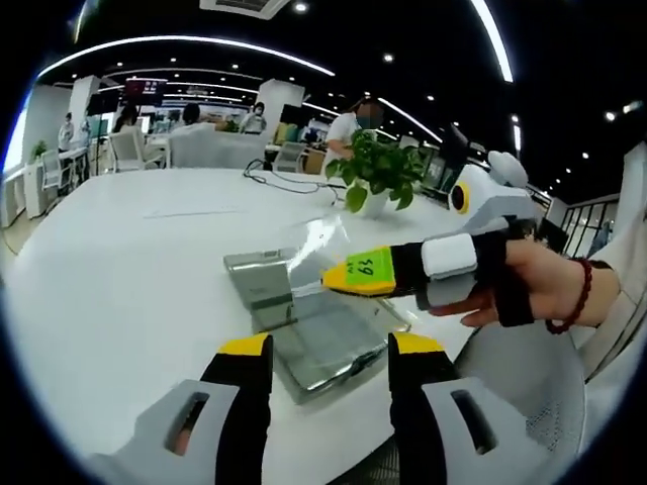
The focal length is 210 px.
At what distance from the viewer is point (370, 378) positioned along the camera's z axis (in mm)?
205

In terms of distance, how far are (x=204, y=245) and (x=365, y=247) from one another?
1.208 feet

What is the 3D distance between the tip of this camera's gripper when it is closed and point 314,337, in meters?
0.143

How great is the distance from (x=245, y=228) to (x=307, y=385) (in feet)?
1.256

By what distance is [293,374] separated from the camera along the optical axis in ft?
0.499

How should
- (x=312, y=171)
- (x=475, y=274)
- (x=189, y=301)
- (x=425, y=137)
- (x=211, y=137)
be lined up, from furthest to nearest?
(x=425, y=137), (x=312, y=171), (x=211, y=137), (x=189, y=301), (x=475, y=274)

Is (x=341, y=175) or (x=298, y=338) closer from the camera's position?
(x=298, y=338)

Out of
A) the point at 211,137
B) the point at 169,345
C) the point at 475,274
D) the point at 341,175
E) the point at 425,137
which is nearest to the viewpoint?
the point at 475,274

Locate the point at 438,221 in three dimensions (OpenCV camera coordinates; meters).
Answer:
(0.608, -0.111, 1.068)

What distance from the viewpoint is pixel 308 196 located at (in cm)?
81.0

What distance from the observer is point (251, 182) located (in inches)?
32.31

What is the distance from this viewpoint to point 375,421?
6.06 inches

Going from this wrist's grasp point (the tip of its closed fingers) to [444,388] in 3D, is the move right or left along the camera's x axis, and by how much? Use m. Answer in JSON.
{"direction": "right", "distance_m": 0.035}

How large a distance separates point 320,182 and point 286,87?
506.4cm

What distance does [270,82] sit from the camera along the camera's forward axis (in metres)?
4.238

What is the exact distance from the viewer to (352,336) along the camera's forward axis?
0.847 feet

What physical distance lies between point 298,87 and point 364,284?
6.092 meters

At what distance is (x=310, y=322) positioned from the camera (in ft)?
0.870

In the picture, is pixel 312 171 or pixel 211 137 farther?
pixel 312 171

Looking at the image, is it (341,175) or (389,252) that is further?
(341,175)

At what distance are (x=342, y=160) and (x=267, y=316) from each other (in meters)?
0.599

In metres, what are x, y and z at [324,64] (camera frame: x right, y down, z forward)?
(-0.100, -3.913, 3.483)

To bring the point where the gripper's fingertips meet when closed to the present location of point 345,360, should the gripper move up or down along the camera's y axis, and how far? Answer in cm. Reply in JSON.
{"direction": "down", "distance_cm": 8.1}

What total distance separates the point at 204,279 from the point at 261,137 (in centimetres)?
108.9

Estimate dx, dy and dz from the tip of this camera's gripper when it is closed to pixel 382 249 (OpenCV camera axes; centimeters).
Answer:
(2.9, -5.4, 0.8)

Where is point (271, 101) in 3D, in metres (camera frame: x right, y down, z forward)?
(-1.470, -3.616, 4.487)

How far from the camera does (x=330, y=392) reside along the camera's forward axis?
0.180 m
